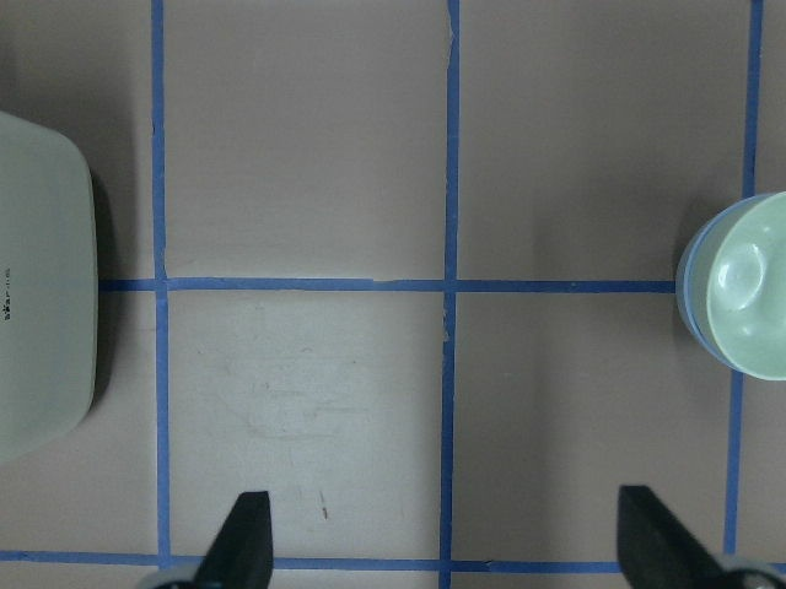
gripper cam: up or down to line up with the green bowl at 748,301?
up
Compared with the jaws, is the green bowl at 748,301 on the left or the right?
right
Would the hand remain short of the green bowl at 748,301 following a 0.2 meters forward move along its axis? True or false?
true
